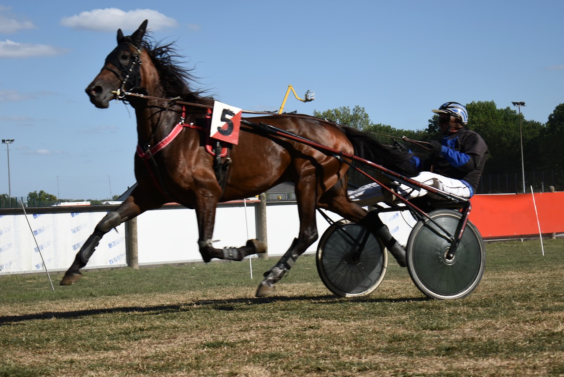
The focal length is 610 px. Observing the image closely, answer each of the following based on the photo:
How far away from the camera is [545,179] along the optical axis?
127ft

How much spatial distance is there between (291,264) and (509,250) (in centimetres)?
1152

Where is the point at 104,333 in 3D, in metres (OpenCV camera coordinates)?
(-1.37, 1.12, 4.73)

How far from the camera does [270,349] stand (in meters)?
3.90

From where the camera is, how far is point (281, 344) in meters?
4.02

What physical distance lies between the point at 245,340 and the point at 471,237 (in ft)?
9.32

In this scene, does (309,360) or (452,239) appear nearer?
(309,360)

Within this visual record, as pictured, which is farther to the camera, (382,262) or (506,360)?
(382,262)

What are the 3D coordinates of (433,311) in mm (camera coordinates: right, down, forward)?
(1257, 1023, 5094)

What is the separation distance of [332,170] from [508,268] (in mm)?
5077

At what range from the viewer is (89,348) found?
4199 millimetres

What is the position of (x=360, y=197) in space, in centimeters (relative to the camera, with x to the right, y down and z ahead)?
(84, 10, 654)

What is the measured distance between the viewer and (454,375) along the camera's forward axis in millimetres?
3135

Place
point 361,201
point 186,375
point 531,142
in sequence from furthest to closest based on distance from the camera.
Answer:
point 531,142 → point 361,201 → point 186,375

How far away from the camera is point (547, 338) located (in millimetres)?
3895

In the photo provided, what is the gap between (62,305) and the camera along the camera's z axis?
7441 millimetres

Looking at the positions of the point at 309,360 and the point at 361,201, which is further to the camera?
the point at 361,201

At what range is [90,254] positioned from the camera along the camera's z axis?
17.7ft

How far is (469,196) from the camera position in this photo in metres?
6.22

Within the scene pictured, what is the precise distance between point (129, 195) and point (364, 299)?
2528mm

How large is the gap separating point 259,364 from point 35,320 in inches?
123

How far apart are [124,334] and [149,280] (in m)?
7.85

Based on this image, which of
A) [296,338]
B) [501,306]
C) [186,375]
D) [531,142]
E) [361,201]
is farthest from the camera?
[531,142]
